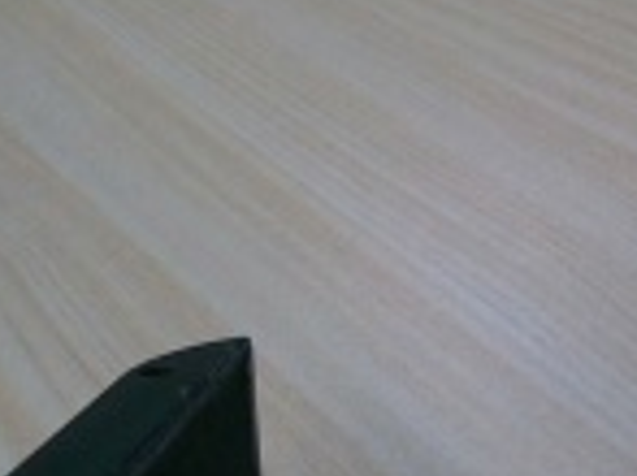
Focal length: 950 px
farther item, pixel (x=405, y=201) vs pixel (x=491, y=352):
pixel (x=405, y=201)
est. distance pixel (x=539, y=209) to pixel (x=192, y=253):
2.7 inches
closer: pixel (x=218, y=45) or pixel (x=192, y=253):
pixel (x=192, y=253)
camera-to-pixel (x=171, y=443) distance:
3.1 inches
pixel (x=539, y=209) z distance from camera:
7.0 inches
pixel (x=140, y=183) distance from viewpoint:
8.3 inches
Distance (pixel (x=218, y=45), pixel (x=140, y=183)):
1.8 inches
